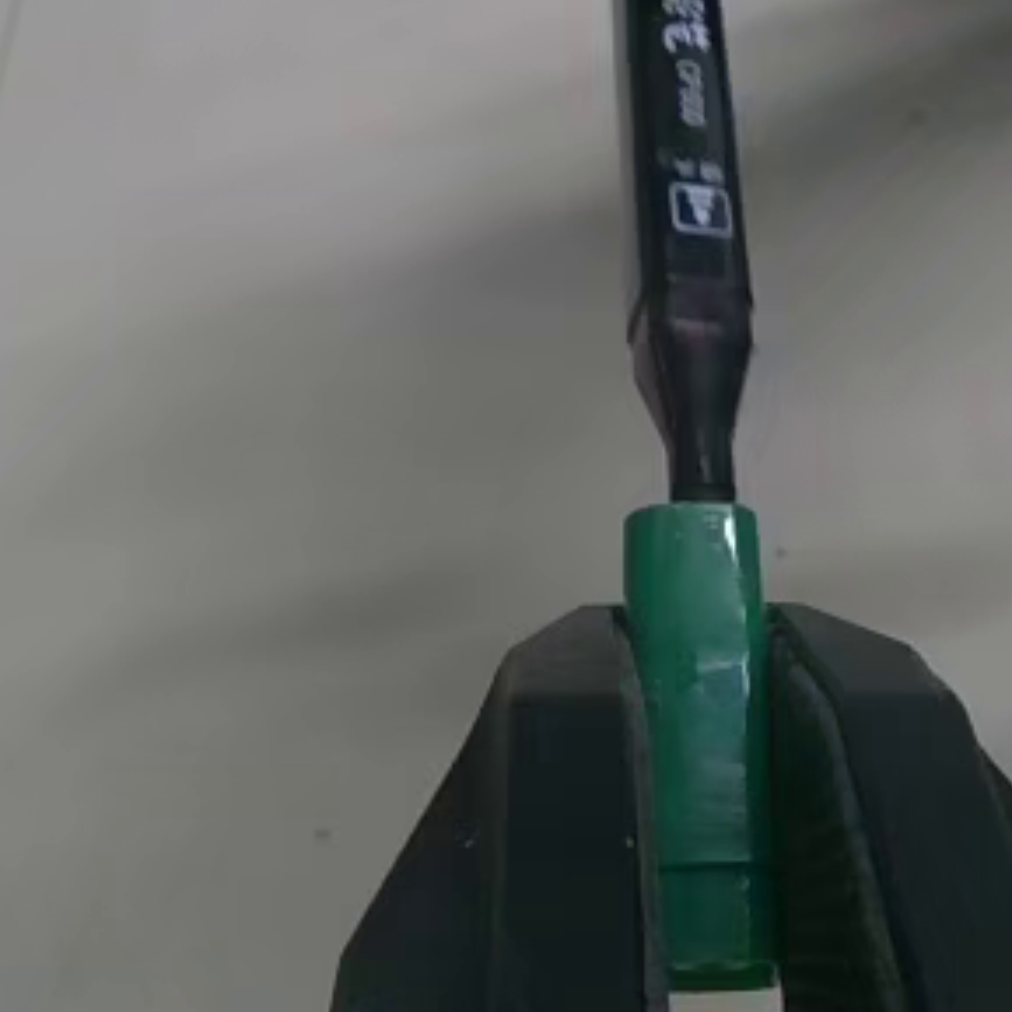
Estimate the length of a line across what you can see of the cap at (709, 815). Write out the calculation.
Actual span ≈ 3.3 cm
Edge pixels: (687, 501), (722, 990)
Apparent span = √((722 - 687)² + (990 - 501)²) = 490 px
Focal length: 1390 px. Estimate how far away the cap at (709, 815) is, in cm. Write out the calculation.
Distance = focal length · actual span / apparent span = 1390 · 3.3 / 490 = 9.4 cm
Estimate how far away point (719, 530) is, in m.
0.097
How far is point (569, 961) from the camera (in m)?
0.063
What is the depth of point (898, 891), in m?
0.067
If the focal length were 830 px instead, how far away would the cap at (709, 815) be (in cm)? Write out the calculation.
Distance = focal length · actual span / apparent span = 830 · 3.3 / 490 = 5.6 cm
